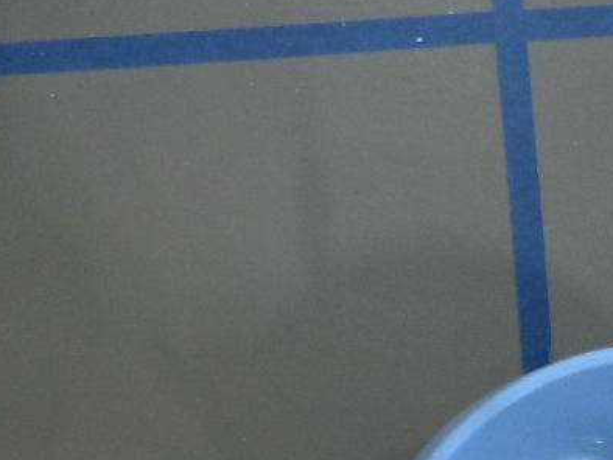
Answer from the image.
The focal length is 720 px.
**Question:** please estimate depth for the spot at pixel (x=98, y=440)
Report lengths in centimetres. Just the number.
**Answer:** 21.3

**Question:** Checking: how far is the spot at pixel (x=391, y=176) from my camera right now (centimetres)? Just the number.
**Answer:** 22.4

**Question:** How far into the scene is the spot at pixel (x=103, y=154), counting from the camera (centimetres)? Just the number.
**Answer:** 22.2

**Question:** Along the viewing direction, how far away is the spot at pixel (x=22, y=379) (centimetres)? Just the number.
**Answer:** 21.4

